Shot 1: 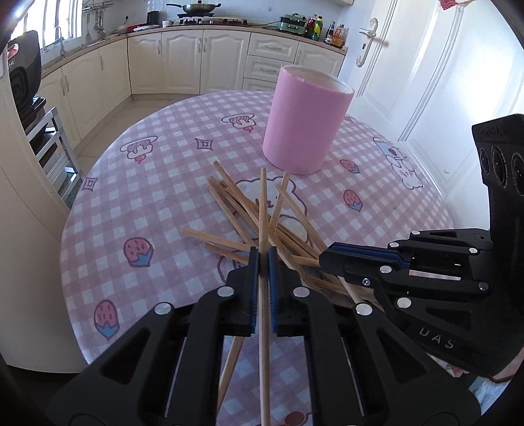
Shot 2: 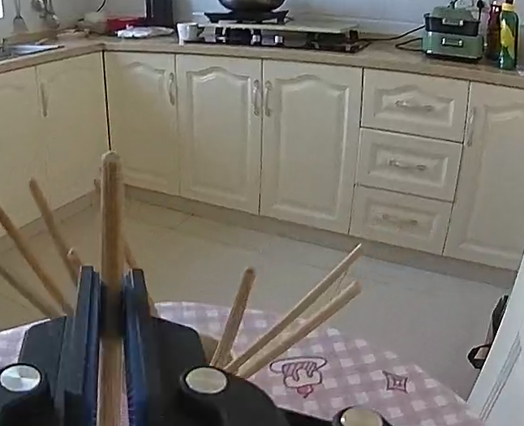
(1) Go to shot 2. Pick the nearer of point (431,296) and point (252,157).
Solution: Measured from the camera, the closer of point (431,296) and point (252,157) is point (431,296).
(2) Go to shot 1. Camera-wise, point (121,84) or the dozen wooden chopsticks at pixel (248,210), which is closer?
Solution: Point (121,84) and the dozen wooden chopsticks at pixel (248,210) differ in depth, and the closer of them is the dozen wooden chopsticks at pixel (248,210).
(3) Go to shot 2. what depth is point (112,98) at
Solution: The camera sees point (112,98) at a depth of 219.5 cm.
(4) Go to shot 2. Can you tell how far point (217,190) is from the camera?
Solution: The photo places point (217,190) at a depth of 218.1 cm.
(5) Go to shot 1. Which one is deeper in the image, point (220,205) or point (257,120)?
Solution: Of point (257,120) and point (220,205), the one sitting further away is point (257,120).
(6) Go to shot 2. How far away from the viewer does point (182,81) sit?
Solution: Measured from the camera, point (182,81) is 202.7 cm away.
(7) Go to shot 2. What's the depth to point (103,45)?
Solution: The z-distance from the camera to point (103,45) is 208.3 cm.
